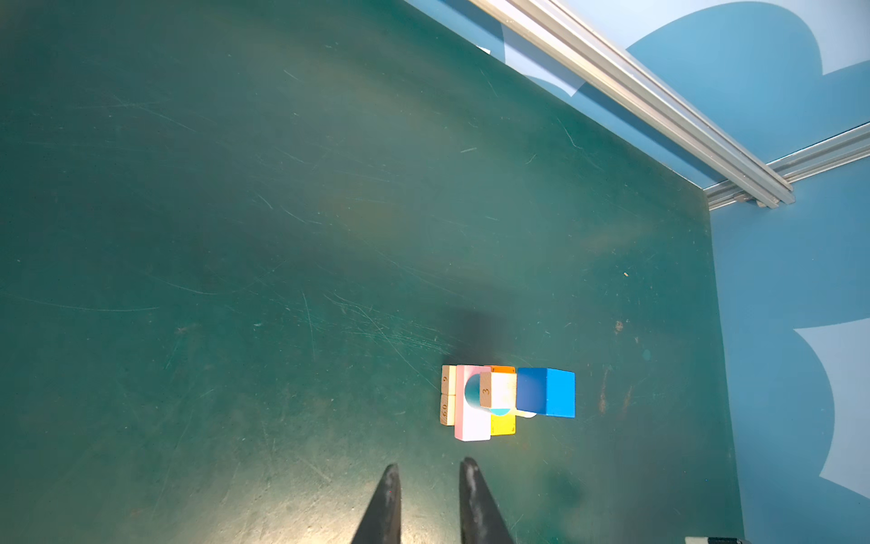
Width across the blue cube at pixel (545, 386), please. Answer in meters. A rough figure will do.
approximately 0.04 m
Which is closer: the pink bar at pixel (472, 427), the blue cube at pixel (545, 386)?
the blue cube
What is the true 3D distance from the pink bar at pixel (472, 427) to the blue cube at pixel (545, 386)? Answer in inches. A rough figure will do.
approximately 3 in
